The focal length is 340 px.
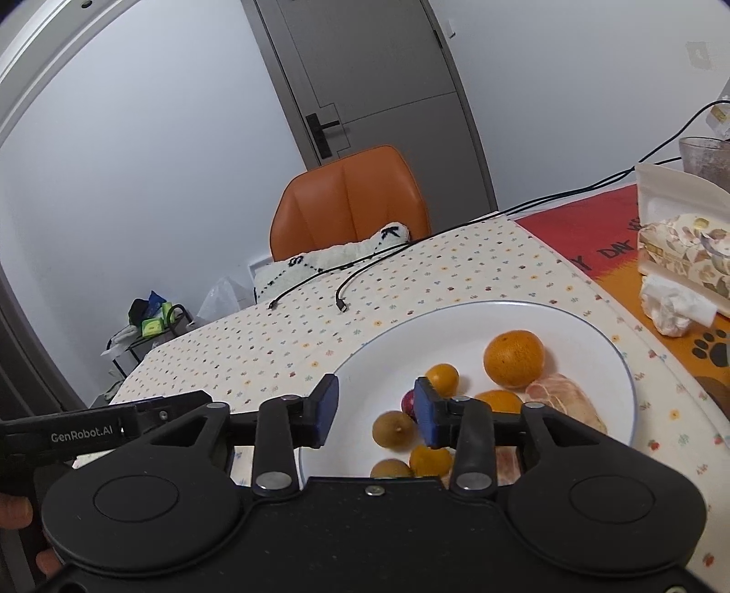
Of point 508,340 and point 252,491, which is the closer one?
point 252,491

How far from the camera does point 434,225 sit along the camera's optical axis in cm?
176.4

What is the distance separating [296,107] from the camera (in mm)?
1436

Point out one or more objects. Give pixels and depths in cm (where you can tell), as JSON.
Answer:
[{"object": "small kumquat", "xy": [441, 379]}, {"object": "white plate", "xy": [588, 379], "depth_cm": 17.9}]

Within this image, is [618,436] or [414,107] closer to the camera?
[618,436]

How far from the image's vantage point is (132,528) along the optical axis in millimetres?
35

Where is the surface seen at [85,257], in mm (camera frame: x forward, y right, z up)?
(1598, -1880, 284)

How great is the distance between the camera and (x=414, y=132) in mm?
1547

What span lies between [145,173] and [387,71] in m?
1.393

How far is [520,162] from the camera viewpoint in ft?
4.171

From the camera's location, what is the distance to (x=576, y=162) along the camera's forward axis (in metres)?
0.892

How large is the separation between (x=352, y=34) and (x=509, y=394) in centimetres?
177.0

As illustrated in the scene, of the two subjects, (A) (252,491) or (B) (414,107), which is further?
(B) (414,107)

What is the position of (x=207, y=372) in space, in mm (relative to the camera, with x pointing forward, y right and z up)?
(413, -226, -96)

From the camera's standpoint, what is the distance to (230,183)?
1.574m

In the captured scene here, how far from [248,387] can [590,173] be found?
1.061m

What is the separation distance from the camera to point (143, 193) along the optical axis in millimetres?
1513

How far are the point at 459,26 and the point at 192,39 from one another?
134.2cm
